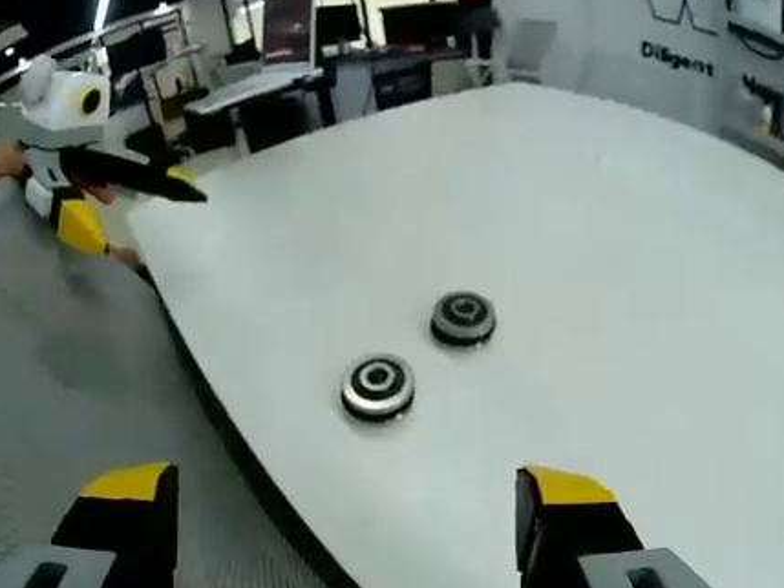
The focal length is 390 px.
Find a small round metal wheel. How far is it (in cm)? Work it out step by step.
Location: (377, 386)
Opposite edges: (342, 388), (413, 388)
Size in the image = 413 - 342 = 71 px
Actual size ≈ 4.0 cm
Distance = focal length * actual size / size in the image = 390 * 4.0 / 71 = 22.0 cm
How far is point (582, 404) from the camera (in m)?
0.190
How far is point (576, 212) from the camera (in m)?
0.349
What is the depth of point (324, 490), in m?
0.178
